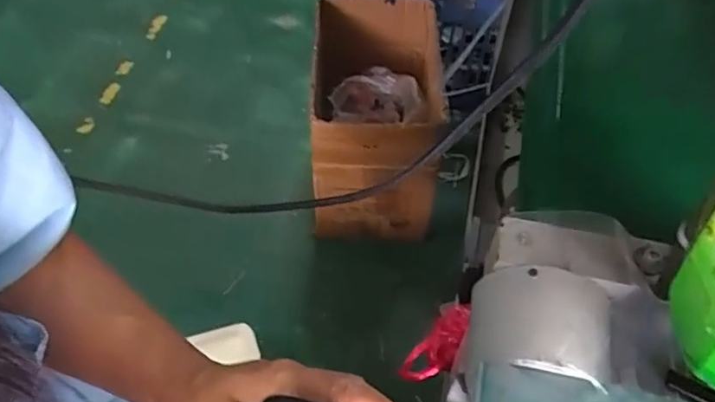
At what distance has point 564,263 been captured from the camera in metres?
0.38

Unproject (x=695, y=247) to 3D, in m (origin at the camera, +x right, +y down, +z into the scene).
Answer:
(0.182, 0.025, 0.293)

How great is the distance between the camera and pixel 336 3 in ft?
4.61

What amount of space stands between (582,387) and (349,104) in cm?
110.7

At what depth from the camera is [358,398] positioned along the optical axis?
21.7 centimetres

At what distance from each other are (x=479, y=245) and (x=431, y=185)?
0.78m

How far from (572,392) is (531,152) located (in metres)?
1.26

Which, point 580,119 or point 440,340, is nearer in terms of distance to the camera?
point 440,340

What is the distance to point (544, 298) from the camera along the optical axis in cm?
35.4

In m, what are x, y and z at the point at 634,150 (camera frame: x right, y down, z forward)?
(0.802, -0.146, 1.592)

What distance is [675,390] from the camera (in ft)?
1.06

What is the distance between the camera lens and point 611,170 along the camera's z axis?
1613 millimetres

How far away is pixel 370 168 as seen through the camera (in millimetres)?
1086

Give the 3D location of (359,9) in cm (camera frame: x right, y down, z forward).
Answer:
(0.6, -45.0, 132.9)

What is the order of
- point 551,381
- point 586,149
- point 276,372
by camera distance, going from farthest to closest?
point 586,149 → point 551,381 → point 276,372

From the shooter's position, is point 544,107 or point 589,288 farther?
point 544,107

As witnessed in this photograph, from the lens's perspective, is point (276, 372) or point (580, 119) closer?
point (276, 372)

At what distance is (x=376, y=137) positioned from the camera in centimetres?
101.7

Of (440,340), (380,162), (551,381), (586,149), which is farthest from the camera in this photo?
(586,149)

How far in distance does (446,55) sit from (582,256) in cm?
149.5

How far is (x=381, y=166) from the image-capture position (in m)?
1.08

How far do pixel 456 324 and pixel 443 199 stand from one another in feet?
2.92

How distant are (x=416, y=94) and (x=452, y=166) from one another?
0.27 meters
